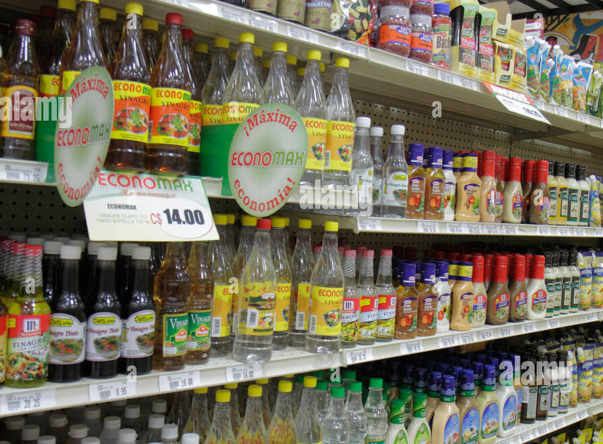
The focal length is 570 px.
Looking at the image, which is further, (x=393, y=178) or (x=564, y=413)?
(x=564, y=413)

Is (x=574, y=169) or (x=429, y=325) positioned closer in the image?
(x=429, y=325)

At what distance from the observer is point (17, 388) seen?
125 centimetres

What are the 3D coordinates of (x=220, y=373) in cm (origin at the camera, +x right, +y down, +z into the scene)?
(-21, 40, 150)

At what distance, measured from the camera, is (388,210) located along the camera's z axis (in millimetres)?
2001

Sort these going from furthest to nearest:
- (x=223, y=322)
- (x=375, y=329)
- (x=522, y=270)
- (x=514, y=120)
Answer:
1. (x=514, y=120)
2. (x=522, y=270)
3. (x=375, y=329)
4. (x=223, y=322)

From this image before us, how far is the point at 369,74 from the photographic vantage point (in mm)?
2104

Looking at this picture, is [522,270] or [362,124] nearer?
[362,124]

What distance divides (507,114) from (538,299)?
97 cm

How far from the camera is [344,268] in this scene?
6.16ft

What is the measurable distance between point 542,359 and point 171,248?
1985mm

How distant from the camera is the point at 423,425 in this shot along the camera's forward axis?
2092 millimetres

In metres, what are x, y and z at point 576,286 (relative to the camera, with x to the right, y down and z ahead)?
(1.39, 0.33, 2.79)

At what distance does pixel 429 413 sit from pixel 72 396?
4.58 feet

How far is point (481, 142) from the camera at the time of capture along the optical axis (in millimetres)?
3065

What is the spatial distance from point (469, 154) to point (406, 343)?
84 centimetres

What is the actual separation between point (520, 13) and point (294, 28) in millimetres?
6042

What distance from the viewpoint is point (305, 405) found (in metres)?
1.81

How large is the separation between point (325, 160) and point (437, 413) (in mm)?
1114

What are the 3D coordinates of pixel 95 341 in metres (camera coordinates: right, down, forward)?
(-0.47, 0.27, 1.34)

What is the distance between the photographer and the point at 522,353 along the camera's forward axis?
278 centimetres

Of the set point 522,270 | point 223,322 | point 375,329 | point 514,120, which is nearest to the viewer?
point 223,322

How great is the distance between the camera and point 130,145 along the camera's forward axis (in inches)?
53.5
